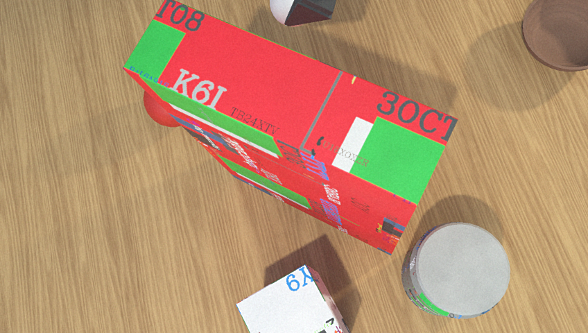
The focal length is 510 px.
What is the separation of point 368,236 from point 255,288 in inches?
5.85

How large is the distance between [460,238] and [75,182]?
451 millimetres

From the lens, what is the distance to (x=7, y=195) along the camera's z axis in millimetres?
628

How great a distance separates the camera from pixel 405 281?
0.487 metres

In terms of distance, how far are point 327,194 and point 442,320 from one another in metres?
0.236

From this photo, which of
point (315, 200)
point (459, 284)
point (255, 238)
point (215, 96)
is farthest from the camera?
point (255, 238)

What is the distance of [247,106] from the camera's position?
0.985 ft

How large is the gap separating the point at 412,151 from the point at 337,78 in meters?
0.061

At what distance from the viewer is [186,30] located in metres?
0.319

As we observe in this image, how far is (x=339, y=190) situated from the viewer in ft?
1.120

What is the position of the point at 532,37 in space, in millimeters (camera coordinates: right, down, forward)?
(271, -146, 582)

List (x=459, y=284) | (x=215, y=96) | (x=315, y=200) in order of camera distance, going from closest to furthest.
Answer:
1. (x=215, y=96)
2. (x=459, y=284)
3. (x=315, y=200)

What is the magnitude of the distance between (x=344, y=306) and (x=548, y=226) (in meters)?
0.229

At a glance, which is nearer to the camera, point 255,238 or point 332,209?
point 332,209

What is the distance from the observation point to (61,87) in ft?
2.158

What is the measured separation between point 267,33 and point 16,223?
381mm

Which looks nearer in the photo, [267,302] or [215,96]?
[215,96]

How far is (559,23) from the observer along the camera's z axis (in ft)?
1.924

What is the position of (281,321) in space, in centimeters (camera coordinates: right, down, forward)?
(-1.1, 12.9, 42.6)

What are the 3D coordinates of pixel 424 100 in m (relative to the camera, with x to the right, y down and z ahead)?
(0.149, -0.075, 0.588)

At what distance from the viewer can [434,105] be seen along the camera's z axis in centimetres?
58.5

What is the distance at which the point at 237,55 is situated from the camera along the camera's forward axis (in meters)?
0.310
